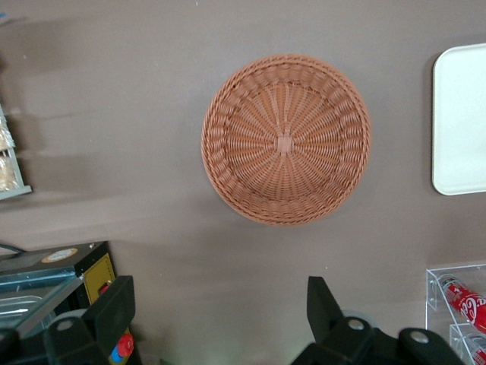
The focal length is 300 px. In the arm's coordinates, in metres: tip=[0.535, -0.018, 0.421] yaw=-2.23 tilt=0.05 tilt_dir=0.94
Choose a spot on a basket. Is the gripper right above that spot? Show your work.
Basket: pixel (285, 138)
Where the gripper would land: (248, 178)
Offset right in the picture ≈ 0.071 m
Offset up in the picture ≈ 0.074 m
Picture right, in the arm's axes = (cos(yaw), sin(yaw)) = (cos(-2.23), sin(-2.23)) = (-0.612, -0.790)
Picture up, in the arm's axes = (-sin(yaw), cos(yaw)) = (0.790, -0.612)
Move = offset right × picture right + offset up × picture up = 0.071 × (-0.612, -0.790) + 0.074 × (0.790, -0.612) = (0.015, -0.101) m
Target = tip + move = (0.535, -0.018) + (0.015, -0.101) = (0.550, -0.119) m
Distance to move = √(0.015² + (-0.101)²) = 0.102 m
Lined up (within 0.02 m)? 0.102 ≥ 0.02, so no
